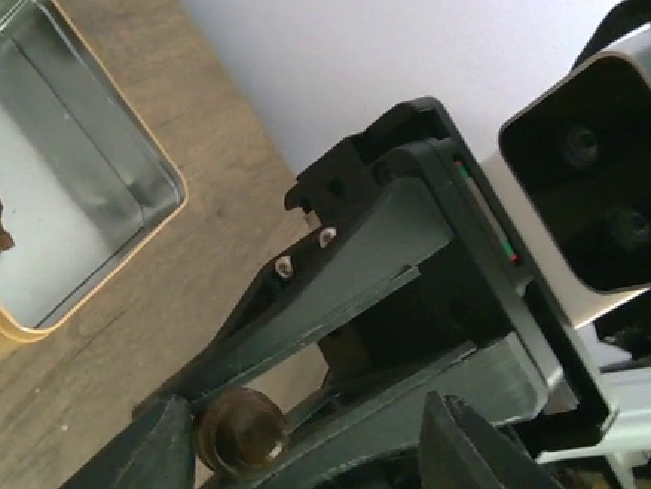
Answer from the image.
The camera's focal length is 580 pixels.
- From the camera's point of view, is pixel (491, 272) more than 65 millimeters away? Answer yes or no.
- yes
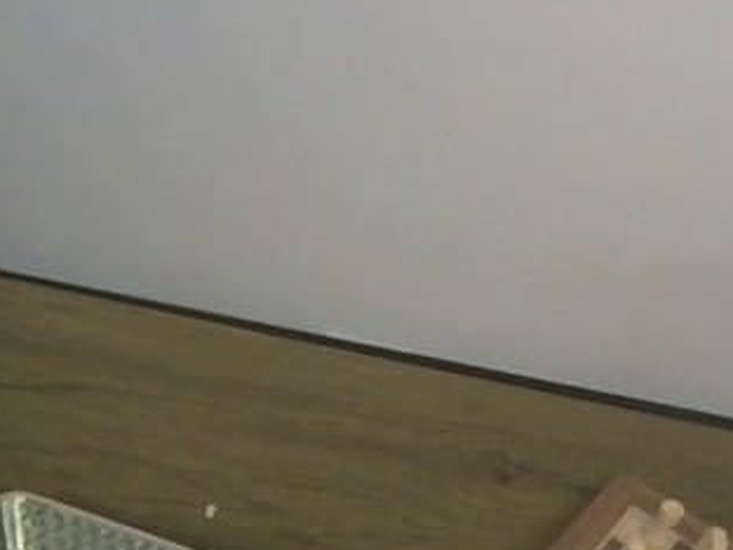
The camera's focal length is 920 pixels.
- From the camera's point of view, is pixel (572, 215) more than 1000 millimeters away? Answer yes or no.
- no
